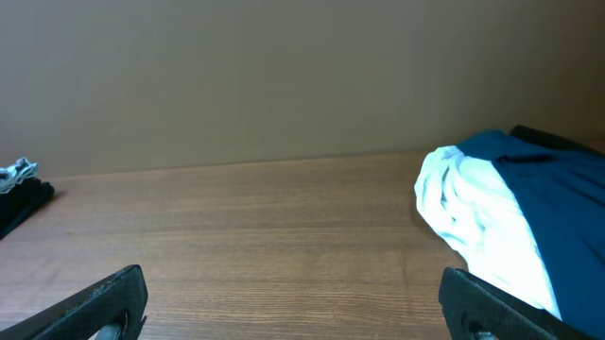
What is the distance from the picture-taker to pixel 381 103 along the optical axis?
57.2 cm

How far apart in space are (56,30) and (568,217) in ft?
2.752

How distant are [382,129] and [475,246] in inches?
12.27

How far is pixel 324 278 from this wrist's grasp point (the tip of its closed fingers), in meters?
0.260

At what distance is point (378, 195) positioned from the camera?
1.572ft

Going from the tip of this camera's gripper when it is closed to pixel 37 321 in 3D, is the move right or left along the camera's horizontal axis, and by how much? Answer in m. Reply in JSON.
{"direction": "left", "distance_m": 0.051}

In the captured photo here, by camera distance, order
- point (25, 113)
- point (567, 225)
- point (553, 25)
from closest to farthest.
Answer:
point (567, 225) < point (553, 25) < point (25, 113)

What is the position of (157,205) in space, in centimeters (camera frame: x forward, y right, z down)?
(53.2, -24.7, 6.3)

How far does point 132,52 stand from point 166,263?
1.316 feet

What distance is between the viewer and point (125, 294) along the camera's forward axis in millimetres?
82

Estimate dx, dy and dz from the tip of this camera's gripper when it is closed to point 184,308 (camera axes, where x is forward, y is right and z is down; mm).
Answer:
(229, -122, 113)

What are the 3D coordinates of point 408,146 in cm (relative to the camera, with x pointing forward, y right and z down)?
(61.0, 21.8, -4.4)

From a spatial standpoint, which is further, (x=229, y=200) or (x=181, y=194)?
(x=181, y=194)

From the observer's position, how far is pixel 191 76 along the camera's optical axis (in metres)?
0.575

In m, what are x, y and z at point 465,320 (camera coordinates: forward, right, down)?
(0.083, 0.045, 0.042)

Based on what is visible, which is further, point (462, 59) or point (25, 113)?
point (25, 113)

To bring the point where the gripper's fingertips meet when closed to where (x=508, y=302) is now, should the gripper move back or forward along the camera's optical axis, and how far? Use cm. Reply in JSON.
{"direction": "back", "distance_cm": 2.6}

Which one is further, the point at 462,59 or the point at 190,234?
the point at 462,59

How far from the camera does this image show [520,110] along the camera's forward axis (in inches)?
22.02

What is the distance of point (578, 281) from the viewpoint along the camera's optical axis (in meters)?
0.269

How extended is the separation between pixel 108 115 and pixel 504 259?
71.0 centimetres

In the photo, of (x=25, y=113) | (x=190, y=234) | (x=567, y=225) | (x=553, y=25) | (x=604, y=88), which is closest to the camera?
(x=567, y=225)

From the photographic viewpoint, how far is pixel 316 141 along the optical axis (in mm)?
618

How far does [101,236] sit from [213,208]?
170 millimetres

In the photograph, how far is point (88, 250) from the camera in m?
0.436

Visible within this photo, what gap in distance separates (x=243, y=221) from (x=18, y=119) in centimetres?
58.4

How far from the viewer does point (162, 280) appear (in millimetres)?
364
